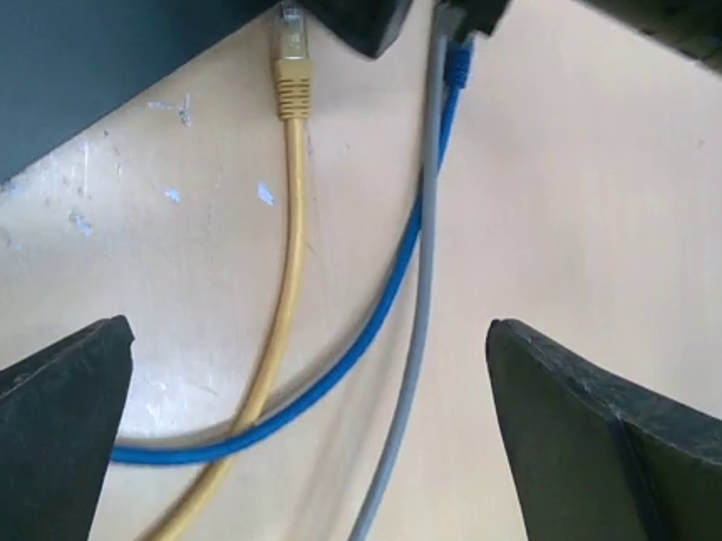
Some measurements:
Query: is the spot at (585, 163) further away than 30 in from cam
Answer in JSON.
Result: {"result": false}
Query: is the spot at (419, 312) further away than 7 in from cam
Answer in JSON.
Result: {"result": true}
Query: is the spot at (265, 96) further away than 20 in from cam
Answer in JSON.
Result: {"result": false}
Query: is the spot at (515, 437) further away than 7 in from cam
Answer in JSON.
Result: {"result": false}
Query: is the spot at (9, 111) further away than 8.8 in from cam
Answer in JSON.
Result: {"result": false}
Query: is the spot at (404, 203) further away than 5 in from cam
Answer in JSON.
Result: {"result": true}
